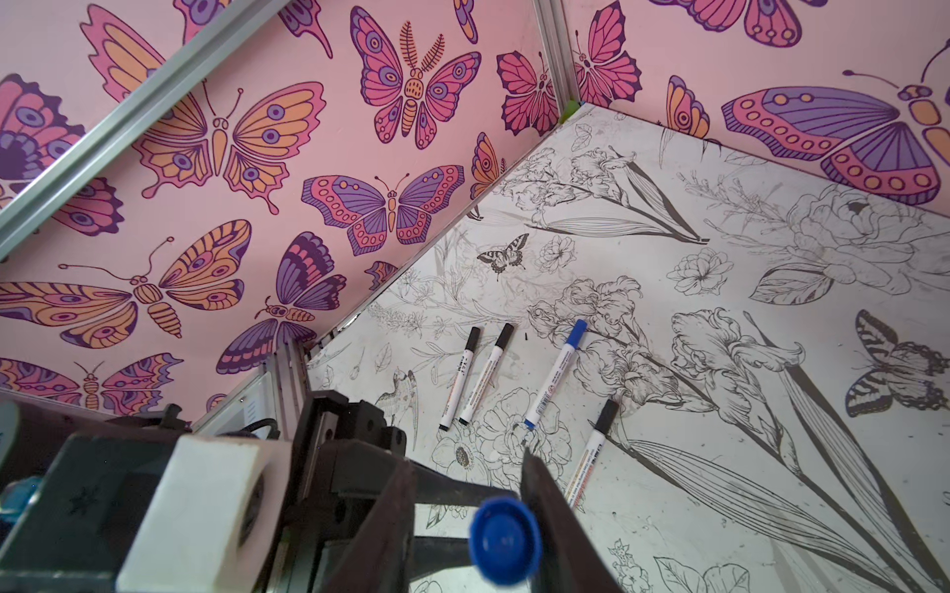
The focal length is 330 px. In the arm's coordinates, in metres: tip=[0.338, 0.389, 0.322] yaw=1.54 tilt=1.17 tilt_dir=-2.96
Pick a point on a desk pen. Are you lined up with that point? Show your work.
Desk pen: pixel (597, 436)
Going straight down, the gripper lands at: (605, 534)
Gap right in the picture ≈ 0.014 m (as if seen from straight overhead; perspective puts the point's pixel left of the landing spot)
Gap up in the picture ≈ 0.078 m
Picture right, in the arm's axes = (cos(yaw), sin(yaw)) = (cos(1.54), sin(1.54)) = (0.031, 1.000)
Picture up, in the arm's axes = (-sin(yaw), cos(yaw)) = (-1.000, 0.031)
Move = gap right × picture right + gap up × picture up = 0.014 × (0.031, 1.000) + 0.078 × (-1.000, 0.031) = (-0.078, 0.016) m
Goal = tip + move = (0.338, 0.389) + (-0.078, 0.016) = (0.260, 0.405) m
Length of the move = √((-0.078)² + 0.016²) = 0.080 m
Lined up (within 0.02 m)? 0.080 ≥ 0.02, so no
